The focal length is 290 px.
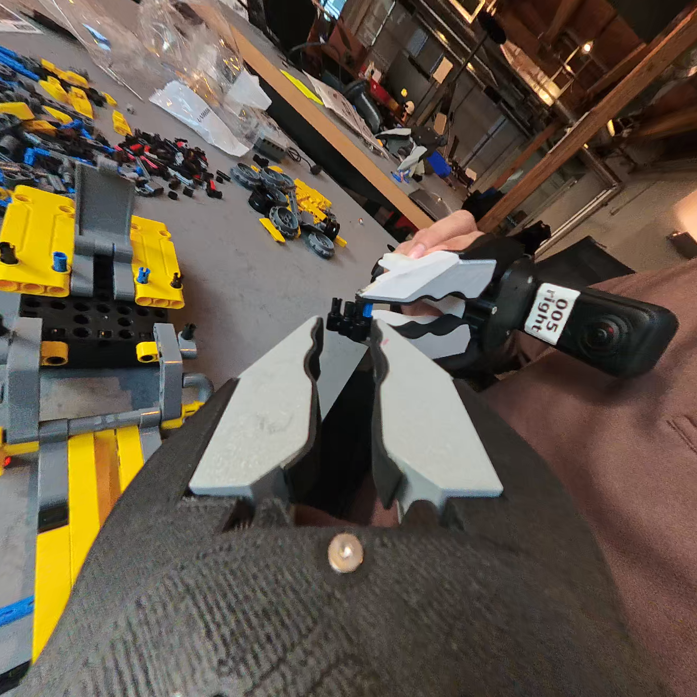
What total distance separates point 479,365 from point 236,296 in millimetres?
302

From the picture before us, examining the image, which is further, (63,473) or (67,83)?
(67,83)

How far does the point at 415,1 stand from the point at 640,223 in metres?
5.133

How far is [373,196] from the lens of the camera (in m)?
0.659

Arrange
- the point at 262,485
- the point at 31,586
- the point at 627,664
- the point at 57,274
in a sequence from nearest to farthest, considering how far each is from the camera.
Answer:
1. the point at 627,664
2. the point at 262,485
3. the point at 31,586
4. the point at 57,274

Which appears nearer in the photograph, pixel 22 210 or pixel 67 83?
pixel 22 210

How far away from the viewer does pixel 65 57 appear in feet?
1.011

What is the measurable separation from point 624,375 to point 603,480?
0.064 meters

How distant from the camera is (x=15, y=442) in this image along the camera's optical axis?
10.8 cm

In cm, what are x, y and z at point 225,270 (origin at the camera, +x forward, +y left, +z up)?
(25.9, 10.9, 6.9)

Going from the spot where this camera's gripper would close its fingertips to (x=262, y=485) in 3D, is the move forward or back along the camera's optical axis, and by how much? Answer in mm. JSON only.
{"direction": "back", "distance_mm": 88}

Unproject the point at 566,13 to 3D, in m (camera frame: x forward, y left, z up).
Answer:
(4.068, -3.038, 4.664)

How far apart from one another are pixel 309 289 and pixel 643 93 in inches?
214.95

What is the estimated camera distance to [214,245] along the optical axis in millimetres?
270

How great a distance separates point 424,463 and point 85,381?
0.170 meters

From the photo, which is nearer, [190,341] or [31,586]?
[31,586]

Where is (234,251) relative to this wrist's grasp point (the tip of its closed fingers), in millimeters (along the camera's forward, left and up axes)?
(131, 110, 79)

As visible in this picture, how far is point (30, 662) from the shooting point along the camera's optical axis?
0.082 meters

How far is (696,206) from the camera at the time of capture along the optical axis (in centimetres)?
404.3

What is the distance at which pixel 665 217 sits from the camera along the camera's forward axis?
4.238 m

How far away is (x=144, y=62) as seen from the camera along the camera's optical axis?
0.352m

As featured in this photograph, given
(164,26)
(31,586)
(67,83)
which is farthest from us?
(164,26)

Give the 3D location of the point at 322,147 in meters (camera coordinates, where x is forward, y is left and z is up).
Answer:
(0.642, 0.057, 0.440)

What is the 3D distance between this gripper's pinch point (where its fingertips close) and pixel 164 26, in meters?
0.527

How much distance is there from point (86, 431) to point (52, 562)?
46mm

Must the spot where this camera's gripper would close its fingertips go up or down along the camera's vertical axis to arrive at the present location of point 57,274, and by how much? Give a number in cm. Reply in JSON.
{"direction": "up", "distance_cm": 1.9}

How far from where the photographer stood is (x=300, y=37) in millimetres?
861
